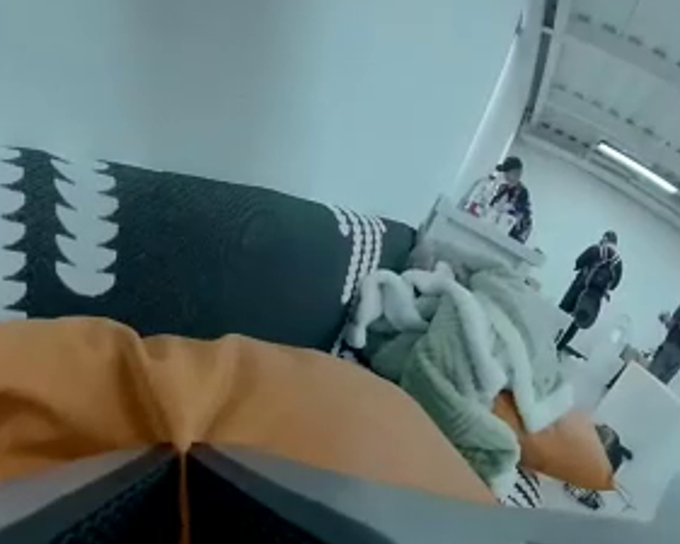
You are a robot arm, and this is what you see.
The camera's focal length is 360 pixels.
Is it the point at (405, 30) or the point at (407, 83) that's closer to the camera? Answer in a sentence.
Out of the point at (405, 30) and the point at (407, 83), closest to the camera is the point at (405, 30).
Please report the distance between the lens and the point at (141, 197). Use centimetres. Answer in a sentence.
The camera's distance to the point at (141, 197) comes out to 22.8 centimetres.
What's the straight distance from the point at (405, 30) over to the point at (407, 83), in centimetres? Answer in a sentence.
The actual distance between the point at (405, 30) and the point at (407, 83) is close to 12.7 centimetres.
How far from the camera would you say the point at (494, 230) is, in centimetres? Answer in a sentence.
Judging by eye, the point at (494, 230) is 162.0 centimetres from the camera.
Quick one: depth of the point at (475, 305), in centimetres? Tell me briefly.
The camera depth at the point at (475, 305) is 70.9 centimetres.
Tell me the distance from the viewpoint to the point at (371, 247). Use centimetres. Answer in a sentence.
Judging by eye, the point at (371, 247) is 73.9 centimetres from the camera.
Work out how far the point at (376, 204) is from the camera's viewpoint. Use centimetres. Answer in a sentence.
The range from the camera to the point at (376, 204) is 91.9 centimetres.
